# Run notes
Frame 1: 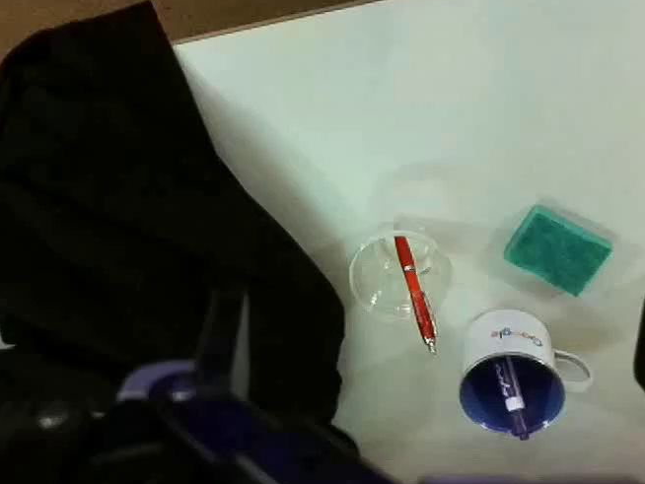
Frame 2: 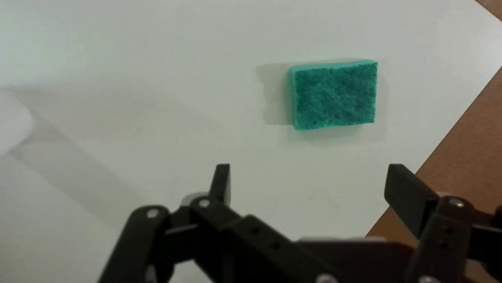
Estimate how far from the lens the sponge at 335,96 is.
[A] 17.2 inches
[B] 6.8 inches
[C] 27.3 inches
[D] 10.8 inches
[D] 10.8 inches
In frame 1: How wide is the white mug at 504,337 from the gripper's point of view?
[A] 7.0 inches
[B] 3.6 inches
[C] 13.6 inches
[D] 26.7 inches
[B] 3.6 inches
